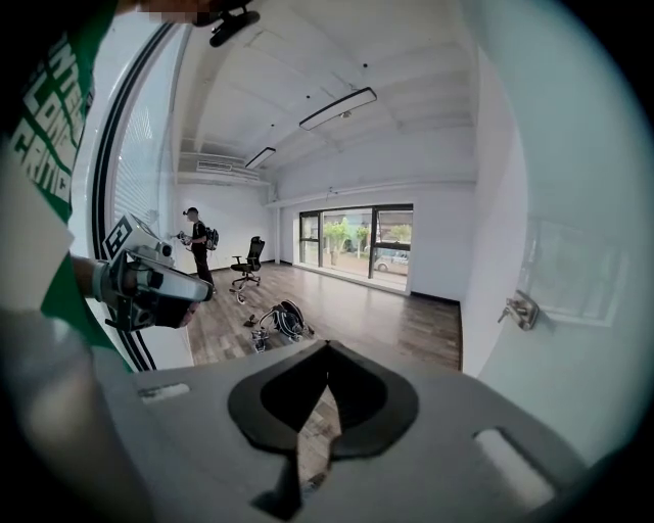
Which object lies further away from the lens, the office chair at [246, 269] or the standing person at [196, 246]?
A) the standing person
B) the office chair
B) the office chair
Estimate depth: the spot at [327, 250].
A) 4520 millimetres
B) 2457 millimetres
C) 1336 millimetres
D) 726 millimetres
A) 4520 millimetres
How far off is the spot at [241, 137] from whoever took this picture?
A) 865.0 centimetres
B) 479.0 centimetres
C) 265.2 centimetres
C) 265.2 centimetres
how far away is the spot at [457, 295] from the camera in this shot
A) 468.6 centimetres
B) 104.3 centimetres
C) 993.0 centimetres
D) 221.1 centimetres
D) 221.1 centimetres
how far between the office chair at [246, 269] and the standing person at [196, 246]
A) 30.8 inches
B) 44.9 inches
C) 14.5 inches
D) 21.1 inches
B) 44.9 inches
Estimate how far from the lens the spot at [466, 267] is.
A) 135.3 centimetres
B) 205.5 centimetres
B) 205.5 centimetres
